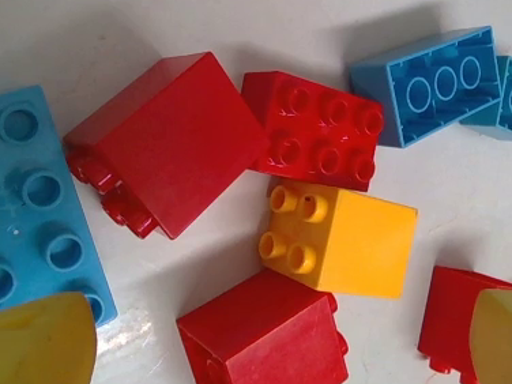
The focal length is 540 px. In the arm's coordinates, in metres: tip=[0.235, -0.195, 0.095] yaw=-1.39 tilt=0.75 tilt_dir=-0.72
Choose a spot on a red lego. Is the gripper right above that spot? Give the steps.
Red lego: at (262, 356)
Spot straight below the gripper: (122, 238)
Gap right in the picture ≈ 0.029 m
Gap up in the picture ≈ -0.032 m
Picture right, in the arm's axes = (cos(yaw), sin(yaw)) = (cos(-1.39), sin(-1.39)) = (0.180, -0.984)
Picture up, in the arm's axes = (-sin(yaw), cos(yaw)) = (0.984, 0.180)
Move = gap right · picture right + gap up · picture up = 0.029 · (0.180, -0.984) + (-0.032) · (0.984, 0.180) = (-0.026, -0.034) m
Goal = tip + move = (0.235, -0.195) + (-0.026, -0.034) = (0.209, -0.229) m
Distance to move = √((-0.026)² + (-0.034)²) = 0.043 m
Lined up (within 0.02 m)? 0.043 ≥ 0.02, so no
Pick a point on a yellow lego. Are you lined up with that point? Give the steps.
Yellow lego: at (341, 237)
Spot straight below the gripper: (122, 238)
Gap right in the picture ≈ 0.058 m
Gap up in the picture ≈ -0.002 m
Picture right, in the arm's axes = (cos(yaw), sin(yaw)) = (cos(-1.39), sin(-1.39)) = (0.180, -0.984)
Picture up, in the arm's axes = (-sin(yaw), cos(yaw)) = (0.984, 0.180)
Move = gap right · picture right + gap up · picture up = 0.058 · (0.180, -0.984) + (-0.002) · (0.984, 0.180) = (0.008, -0.057) m
Goal = tip + move = (0.235, -0.195) + (0.008, -0.057) = (0.243, -0.252) m
Distance to move = √(0.008² + (-0.057)²) = 0.058 m
Lined up (within 0.02 m)? 0.058 ≥ 0.02, so no
